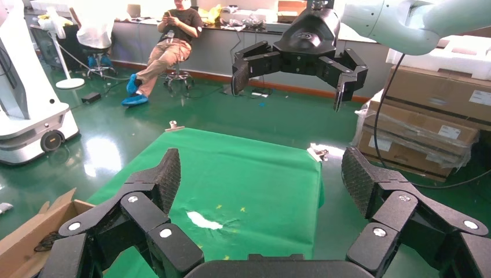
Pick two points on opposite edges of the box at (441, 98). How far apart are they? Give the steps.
True size ≈ 29.2 cm
Edge pixels: (437, 117), (447, 72)
Size in the image = √((447 − 437)² + (117 − 72)²) = 46 px
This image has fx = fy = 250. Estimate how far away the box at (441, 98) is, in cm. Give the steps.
Depth = focal length × true size ÷ size in the image = 250 × 29.2 ÷ 46 = 158.7 cm
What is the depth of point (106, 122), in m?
2.58
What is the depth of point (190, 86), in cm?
348.5
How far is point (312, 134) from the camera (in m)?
2.48
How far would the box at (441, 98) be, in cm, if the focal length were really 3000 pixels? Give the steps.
Depth = focal length × true size ÷ size in the image = 3000 × 29.2 ÷ 46 = 1904.3 cm
